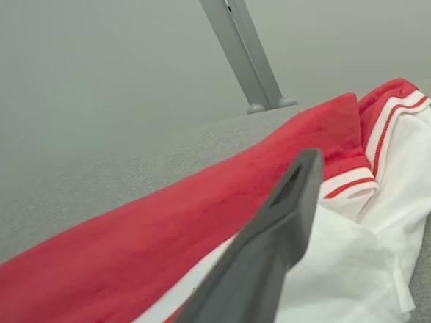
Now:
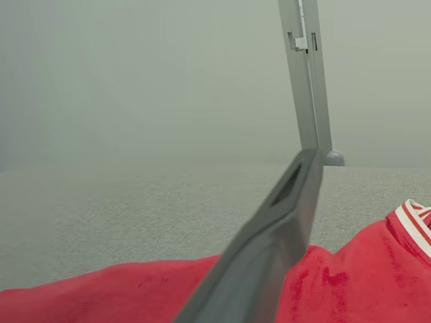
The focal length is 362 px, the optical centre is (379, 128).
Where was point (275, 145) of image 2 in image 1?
[220, 105]
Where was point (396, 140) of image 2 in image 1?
[350, 70]
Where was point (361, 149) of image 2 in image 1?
[314, 88]
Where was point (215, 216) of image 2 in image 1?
[137, 193]
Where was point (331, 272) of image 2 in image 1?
hidden
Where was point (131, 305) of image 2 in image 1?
out of view
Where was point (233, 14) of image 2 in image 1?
out of view
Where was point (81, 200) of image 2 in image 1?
out of view
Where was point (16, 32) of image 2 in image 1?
out of view
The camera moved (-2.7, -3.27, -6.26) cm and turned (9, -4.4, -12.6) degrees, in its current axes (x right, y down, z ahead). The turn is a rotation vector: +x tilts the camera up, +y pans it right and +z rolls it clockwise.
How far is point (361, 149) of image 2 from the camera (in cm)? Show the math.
Same point in image 1: (314, 88)
Lens distortion: small
Without the rotation = (314, 88) rotated by (-9, 4.4, 12.6) degrees = (346, 135)
Disparity in x = 346 - 361 = -15 px
Pixels from centre = 346 - 379 = -33 px
Depth = (focal length * move right - pixels from centre * move ahead) / disparity = (362 * (-2.7) - (-33) * (-6.26)) / (-15) = (-977.4 - 206.58) / (-15) = -1183.98 / (-15) = 78.9 cm
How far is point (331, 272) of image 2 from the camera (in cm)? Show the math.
Same point in image 1: hidden, so can't triangulate
Depth by eye ≈ 26.4 cm
